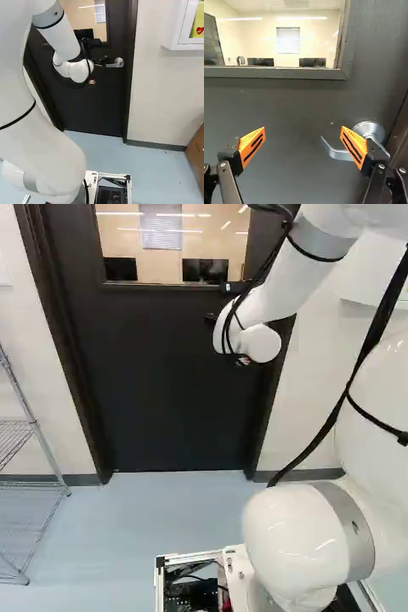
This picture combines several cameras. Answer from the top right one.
Question: Pick the farther one: the spot at (362, 25) or the spot at (298, 171). Reply in plain English.
Answer: I'd go with the spot at (298, 171).

Question: How long would a straight line from the spot at (246, 131) to the spot at (334, 138) be? Reply in plain English.
Answer: Approximately 23.1 centimetres.

Question: Would you say the spot at (207, 168) is behind the spot at (401, 95), depth-wise, from the camera's view? Answer yes or no.
Answer: no

Question: Guess how far the spot at (246, 131) is from the lens. Reply in plain English.
Answer: Estimated at 25.5 centimetres.

Question: Find the distance between the spot at (207, 168) and the spot at (401, 95). Reply in plain English.
Answer: 34.0 centimetres or so.

Question: I want to know how far the spot at (247, 86) is from the camera. Reply in plain English.
Answer: Depth: 22.2 centimetres.

Question: How far away from the viewer does the spot at (334, 138) sit? Reply in plain English.
Answer: The spot at (334, 138) sits about 26.1 centimetres away.

Question: How long would a straight line from the spot at (362, 25) to the spot at (247, 86) be? Reply in plain English.
Answer: Around 25.2 centimetres, point to point.

